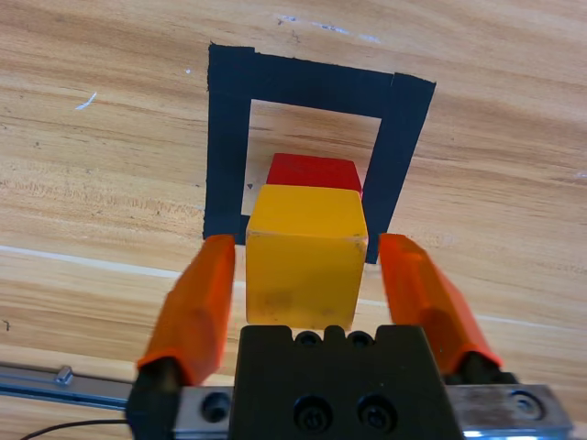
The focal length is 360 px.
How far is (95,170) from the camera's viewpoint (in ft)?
0.622

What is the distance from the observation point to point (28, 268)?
0.737ft

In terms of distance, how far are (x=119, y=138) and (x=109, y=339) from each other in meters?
0.151

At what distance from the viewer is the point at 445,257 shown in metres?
0.207

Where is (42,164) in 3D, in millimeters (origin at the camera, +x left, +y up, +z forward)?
(133, 34, 189)

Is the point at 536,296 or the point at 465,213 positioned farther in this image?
the point at 536,296

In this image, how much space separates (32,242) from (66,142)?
0.074 meters

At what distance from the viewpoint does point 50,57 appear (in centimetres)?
16.2

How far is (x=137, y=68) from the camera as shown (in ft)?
0.536

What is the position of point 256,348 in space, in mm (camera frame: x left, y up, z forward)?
(8, -26, 76)

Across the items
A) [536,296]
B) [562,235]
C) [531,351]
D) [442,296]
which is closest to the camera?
[442,296]

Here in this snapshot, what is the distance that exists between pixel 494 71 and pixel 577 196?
0.084m

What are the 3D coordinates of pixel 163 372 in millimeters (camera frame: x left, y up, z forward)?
(31, -34, 84)

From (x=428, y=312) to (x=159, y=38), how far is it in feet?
0.509

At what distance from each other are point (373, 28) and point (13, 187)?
20.4 cm

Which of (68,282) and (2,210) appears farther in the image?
(68,282)

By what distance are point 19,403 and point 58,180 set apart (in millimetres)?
225

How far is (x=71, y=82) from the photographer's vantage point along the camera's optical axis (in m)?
0.168

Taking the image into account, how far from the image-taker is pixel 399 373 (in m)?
0.072

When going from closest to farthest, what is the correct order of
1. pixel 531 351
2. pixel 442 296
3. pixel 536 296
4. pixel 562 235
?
1. pixel 442 296
2. pixel 562 235
3. pixel 536 296
4. pixel 531 351

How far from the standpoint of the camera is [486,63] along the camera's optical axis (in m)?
0.156

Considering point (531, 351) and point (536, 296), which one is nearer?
point (536, 296)

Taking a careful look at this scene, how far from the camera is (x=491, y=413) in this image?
0.244ft
